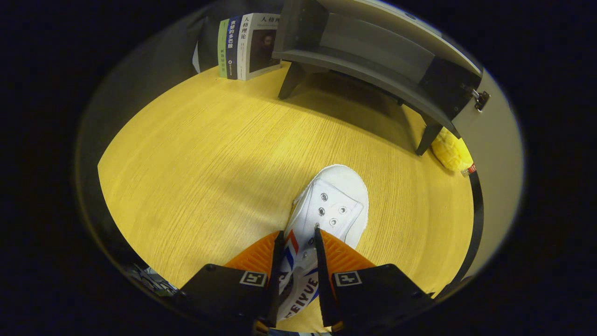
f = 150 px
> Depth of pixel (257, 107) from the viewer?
about 0.242 m
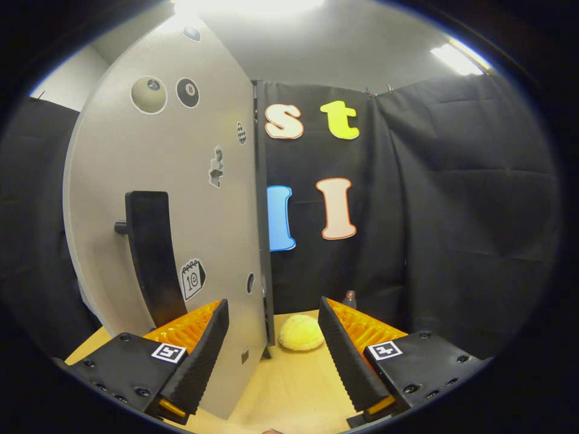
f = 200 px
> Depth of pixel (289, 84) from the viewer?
about 0.842 m
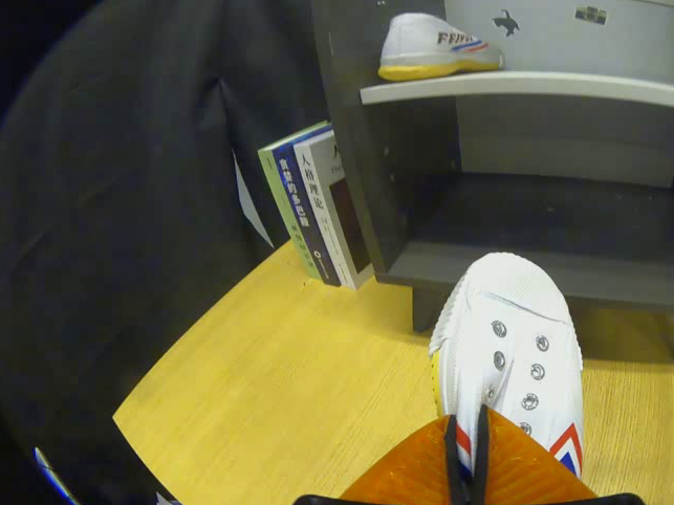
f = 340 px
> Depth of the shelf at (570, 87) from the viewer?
about 0.159 m
